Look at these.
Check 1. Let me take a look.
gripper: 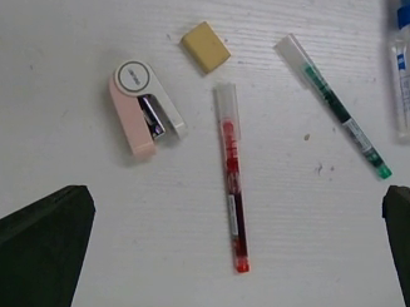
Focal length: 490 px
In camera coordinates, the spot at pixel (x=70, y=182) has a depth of 34.8 cm.
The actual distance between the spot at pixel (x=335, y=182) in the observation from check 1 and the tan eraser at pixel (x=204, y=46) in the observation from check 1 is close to 14.7 cm.
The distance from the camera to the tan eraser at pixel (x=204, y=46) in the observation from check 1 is 35.9 cm.
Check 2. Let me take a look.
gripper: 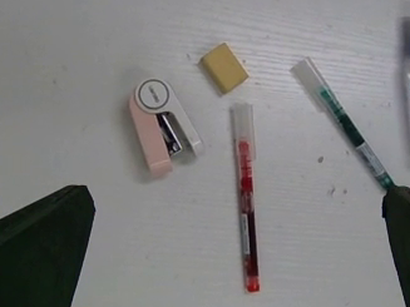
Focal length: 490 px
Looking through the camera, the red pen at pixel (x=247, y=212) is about 36.6 cm away.
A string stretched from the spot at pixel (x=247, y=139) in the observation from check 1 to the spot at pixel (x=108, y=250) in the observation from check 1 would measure 12.7 cm.
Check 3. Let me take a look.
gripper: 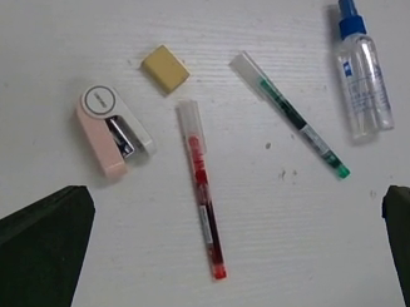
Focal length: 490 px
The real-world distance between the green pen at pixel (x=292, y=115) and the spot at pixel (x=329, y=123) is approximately 3.9 cm.
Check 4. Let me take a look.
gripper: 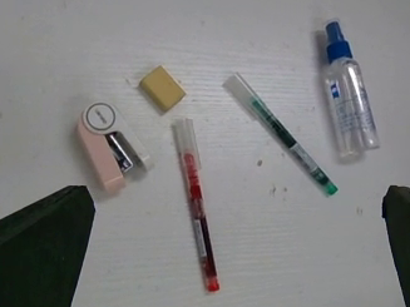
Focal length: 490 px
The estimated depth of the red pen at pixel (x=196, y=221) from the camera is 39.7 cm.
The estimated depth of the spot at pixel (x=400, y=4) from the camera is 51.1 cm.
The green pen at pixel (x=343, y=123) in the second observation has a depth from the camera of 38.4 cm.
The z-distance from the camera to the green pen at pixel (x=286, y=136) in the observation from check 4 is 43.3 cm.
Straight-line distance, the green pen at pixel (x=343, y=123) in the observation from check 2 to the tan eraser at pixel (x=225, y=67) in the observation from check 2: 10.6 cm.
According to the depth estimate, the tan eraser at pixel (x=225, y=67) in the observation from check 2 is 36.6 cm from the camera.
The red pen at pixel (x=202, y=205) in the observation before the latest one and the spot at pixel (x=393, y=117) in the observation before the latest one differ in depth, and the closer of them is the red pen at pixel (x=202, y=205) in the observation before the latest one.
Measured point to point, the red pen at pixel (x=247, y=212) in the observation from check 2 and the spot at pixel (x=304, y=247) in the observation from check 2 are 5.4 cm apart.
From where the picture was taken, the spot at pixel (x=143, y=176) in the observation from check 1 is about 35.7 cm away.
